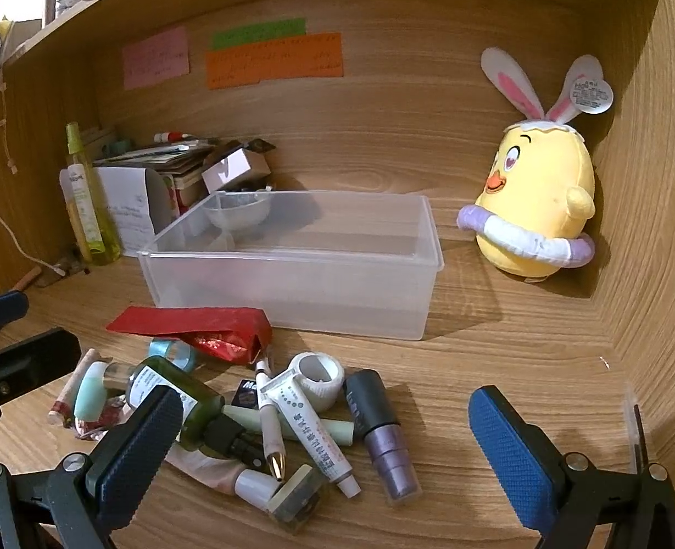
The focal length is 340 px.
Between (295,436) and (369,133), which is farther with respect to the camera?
(369,133)

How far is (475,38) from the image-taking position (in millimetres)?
328

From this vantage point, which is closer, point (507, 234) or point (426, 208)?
point (507, 234)

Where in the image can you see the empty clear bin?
(298, 265)

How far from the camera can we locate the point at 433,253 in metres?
0.255

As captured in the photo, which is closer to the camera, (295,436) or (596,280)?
(295,436)

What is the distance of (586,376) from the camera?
0.723 feet

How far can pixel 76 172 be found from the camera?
343 mm

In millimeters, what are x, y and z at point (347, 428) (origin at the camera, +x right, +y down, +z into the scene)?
(6, 92, 188)

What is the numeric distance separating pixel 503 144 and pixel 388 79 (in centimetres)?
17.2

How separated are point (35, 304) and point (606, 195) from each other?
0.734m

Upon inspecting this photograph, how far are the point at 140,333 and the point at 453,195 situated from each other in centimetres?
41.3

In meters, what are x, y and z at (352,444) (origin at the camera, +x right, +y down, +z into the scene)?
(0.010, 0.106, 0.193)

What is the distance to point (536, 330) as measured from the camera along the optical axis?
0.906ft

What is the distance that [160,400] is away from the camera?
89 millimetres

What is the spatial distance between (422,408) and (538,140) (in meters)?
0.276

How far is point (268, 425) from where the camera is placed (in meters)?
0.175

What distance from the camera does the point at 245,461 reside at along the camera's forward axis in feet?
0.530
